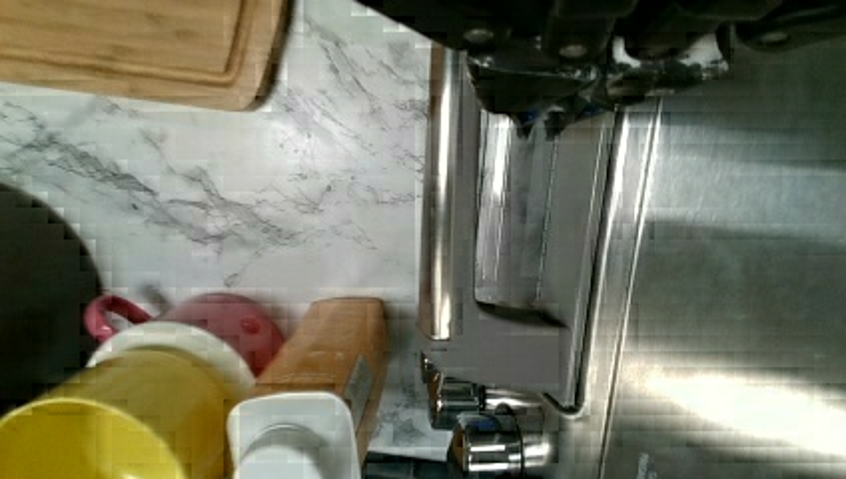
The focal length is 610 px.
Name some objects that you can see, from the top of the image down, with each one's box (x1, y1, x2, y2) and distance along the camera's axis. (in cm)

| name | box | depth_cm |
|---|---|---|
| wooden cutting board | [0, 0, 287, 110] | 39.3 |
| stainless steel oven | [421, 40, 846, 479] | 21.8 |
| black pan | [0, 186, 102, 415] | 42.1 |
| red mug | [84, 293, 283, 375] | 40.6 |
| orange bottle with white cap | [227, 297, 387, 479] | 27.9 |
| white bowl | [88, 321, 255, 401] | 36.1 |
| yellow cup | [0, 349, 231, 479] | 29.3 |

